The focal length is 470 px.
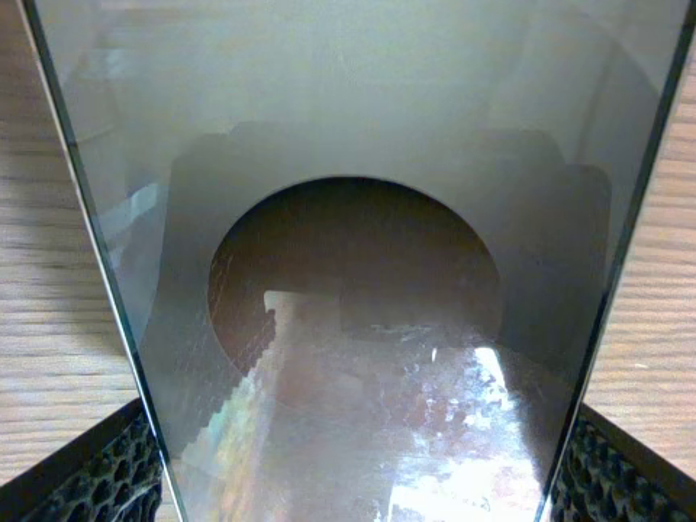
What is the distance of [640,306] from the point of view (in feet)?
0.39

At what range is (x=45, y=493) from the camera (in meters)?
0.07

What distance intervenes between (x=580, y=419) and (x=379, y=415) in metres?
0.04

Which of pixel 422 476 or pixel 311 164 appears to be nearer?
pixel 311 164

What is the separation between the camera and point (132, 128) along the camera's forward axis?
0.07 m

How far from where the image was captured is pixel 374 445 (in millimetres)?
90

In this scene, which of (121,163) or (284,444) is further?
(284,444)

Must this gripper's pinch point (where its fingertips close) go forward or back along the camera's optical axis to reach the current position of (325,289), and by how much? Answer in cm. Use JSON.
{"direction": "back", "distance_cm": 1.7}

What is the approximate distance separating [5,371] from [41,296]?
0.073ft

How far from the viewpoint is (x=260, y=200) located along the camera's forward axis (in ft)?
0.24

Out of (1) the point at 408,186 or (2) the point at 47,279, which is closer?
(1) the point at 408,186

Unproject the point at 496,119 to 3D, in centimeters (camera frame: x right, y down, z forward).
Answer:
(2.2, -2.0, 6.7)

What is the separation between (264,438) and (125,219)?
0.05 meters

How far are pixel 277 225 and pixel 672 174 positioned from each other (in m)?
0.09

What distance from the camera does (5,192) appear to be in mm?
84

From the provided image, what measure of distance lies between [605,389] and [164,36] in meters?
0.14

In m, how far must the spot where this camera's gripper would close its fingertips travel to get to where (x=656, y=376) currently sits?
0.10

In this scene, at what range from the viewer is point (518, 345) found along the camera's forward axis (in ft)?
0.27

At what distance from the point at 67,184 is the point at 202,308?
0.111 feet

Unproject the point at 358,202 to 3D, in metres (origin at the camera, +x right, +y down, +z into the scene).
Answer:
(0.002, -0.009, 0.072)

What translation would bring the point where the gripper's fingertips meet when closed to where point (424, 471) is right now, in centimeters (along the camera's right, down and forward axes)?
(1.4, 0.8, -0.2)

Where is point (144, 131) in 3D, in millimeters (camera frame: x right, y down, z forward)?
(-29, -19, 68)

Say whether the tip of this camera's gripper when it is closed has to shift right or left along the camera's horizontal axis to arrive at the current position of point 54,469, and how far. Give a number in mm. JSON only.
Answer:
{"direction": "left", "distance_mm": 44}

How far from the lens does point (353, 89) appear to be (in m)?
0.07

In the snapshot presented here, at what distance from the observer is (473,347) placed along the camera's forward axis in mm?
82
